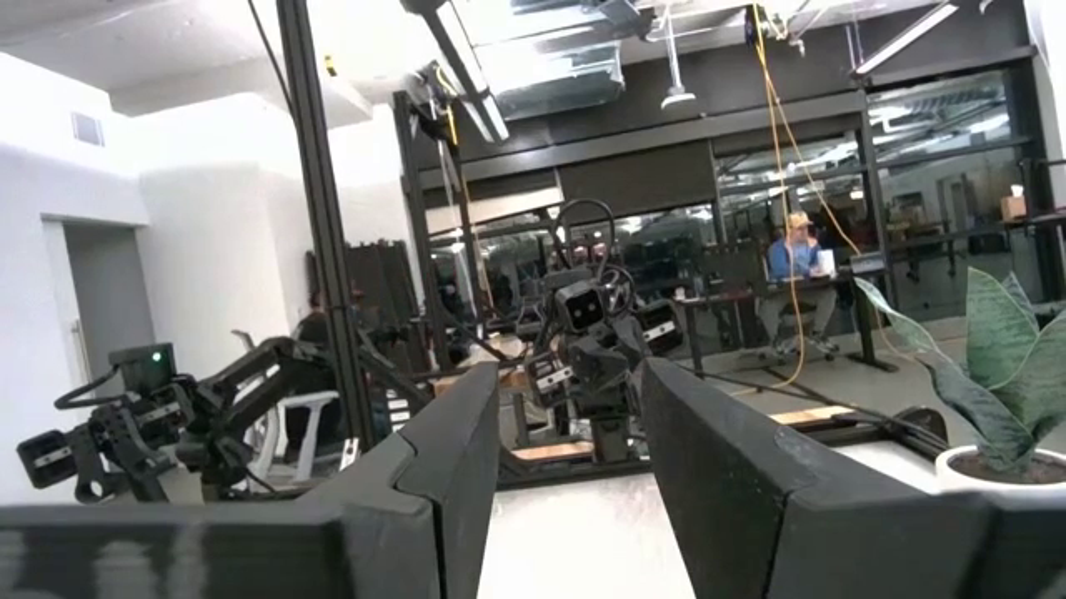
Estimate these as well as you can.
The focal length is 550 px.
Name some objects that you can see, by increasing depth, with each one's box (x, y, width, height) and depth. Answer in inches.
1. green potted plant: [856, 268, 210, 228], 15.3 in
2. fluorescent ceiling light: [436, 2, 52, 93], 109.3 in
3. brown tissue box: [1001, 196, 25, 25], 149.9 in
4. black desk: [678, 268, 220, 106], 151.1 in

